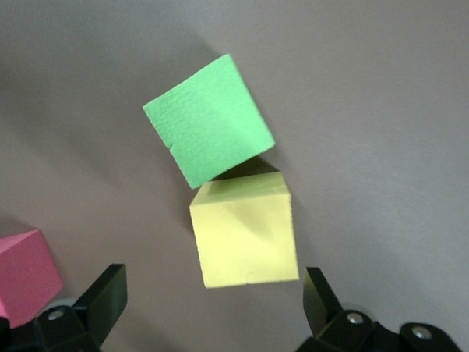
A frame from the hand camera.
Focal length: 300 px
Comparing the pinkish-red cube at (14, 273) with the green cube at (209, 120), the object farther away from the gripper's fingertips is the pinkish-red cube.
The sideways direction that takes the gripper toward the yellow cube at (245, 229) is right.
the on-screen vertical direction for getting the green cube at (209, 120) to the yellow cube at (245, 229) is down
